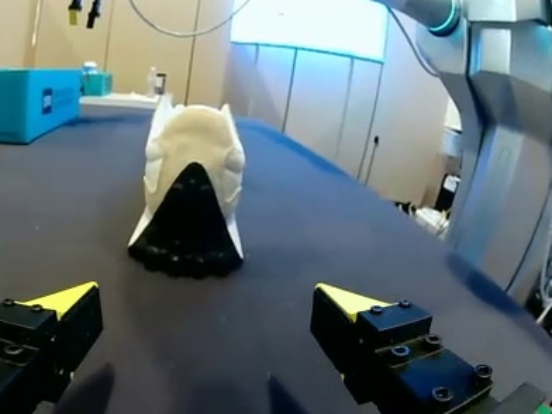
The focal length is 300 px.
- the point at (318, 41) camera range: 161 cm.
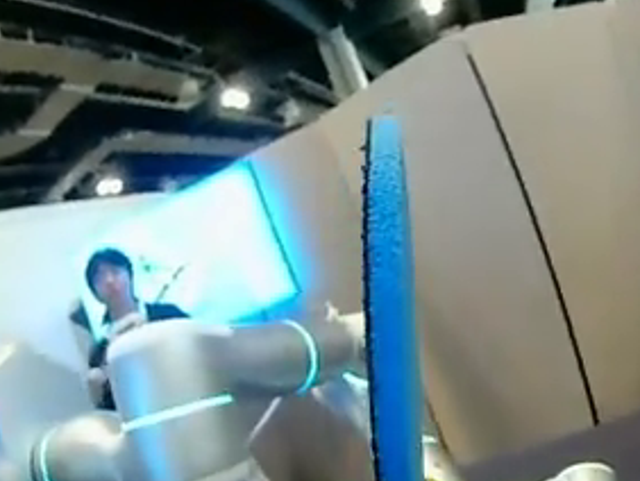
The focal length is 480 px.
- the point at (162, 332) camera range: 44 cm.
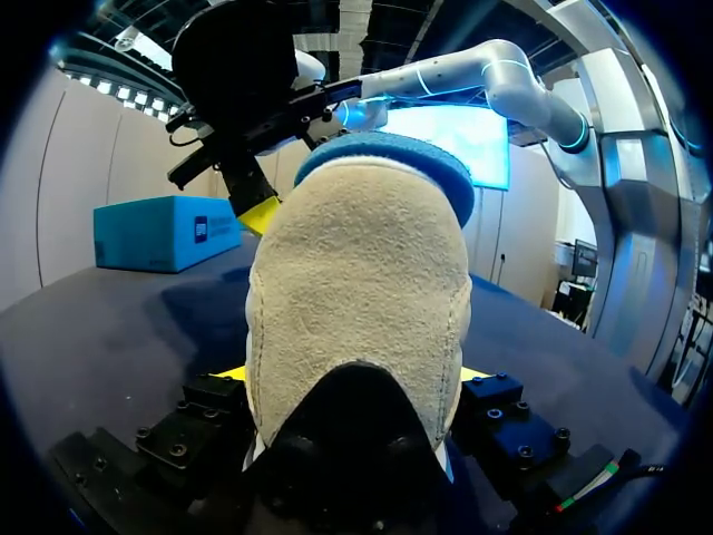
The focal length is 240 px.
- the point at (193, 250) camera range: 39 cm.
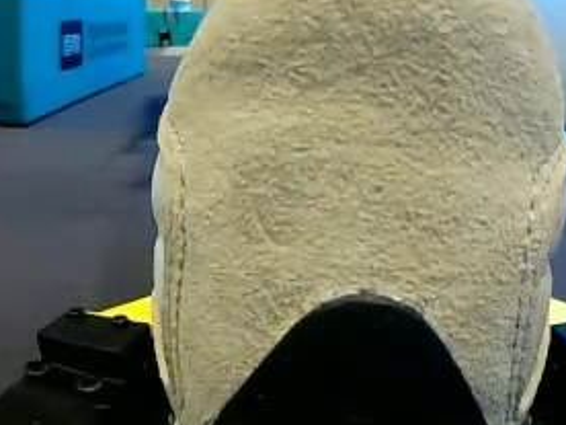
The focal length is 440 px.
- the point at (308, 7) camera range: 6 cm.
